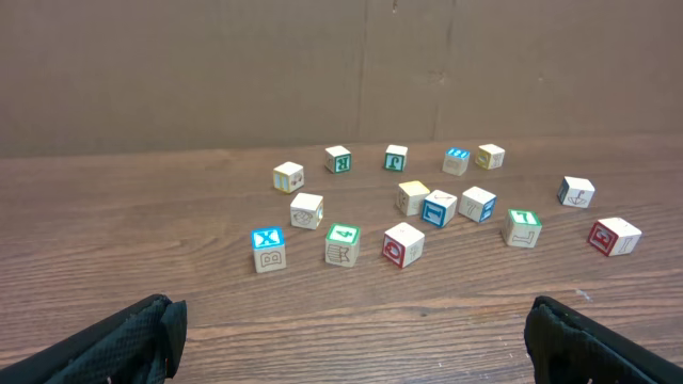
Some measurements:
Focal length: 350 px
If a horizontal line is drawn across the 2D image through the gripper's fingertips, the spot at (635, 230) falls above it.
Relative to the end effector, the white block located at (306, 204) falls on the left.
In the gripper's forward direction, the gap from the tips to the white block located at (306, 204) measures 0.283 meters.
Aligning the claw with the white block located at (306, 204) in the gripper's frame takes 0.041 meters to the left and 0.116 meters down.
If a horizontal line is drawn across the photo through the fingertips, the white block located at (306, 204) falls above it.
